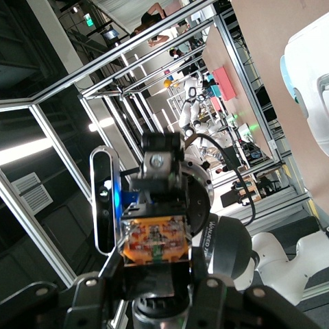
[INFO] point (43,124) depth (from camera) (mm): 1536
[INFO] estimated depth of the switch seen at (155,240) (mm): 135
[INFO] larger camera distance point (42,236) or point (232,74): point (232,74)
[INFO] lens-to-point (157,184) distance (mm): 172
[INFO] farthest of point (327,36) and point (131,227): point (327,36)
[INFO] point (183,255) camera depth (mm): 139
